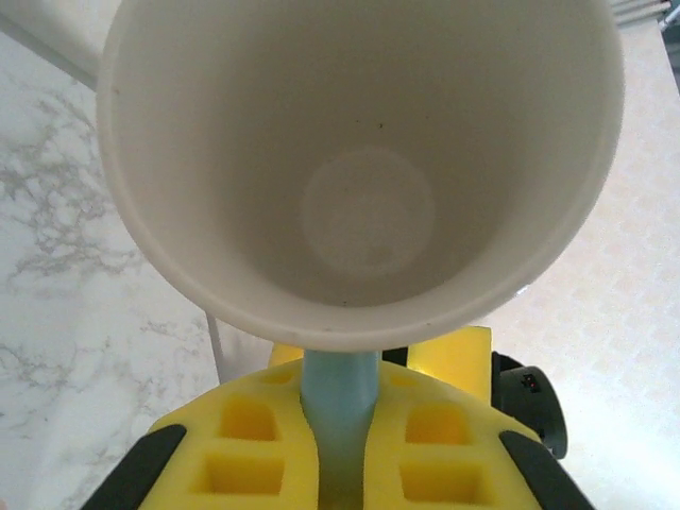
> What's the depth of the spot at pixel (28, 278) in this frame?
roughly 40.1 cm
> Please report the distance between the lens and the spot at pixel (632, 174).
roughly 75.0 cm
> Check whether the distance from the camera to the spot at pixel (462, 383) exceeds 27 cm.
no
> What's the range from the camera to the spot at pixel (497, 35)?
roughly 8.1 cm
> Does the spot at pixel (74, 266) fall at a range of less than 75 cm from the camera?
yes
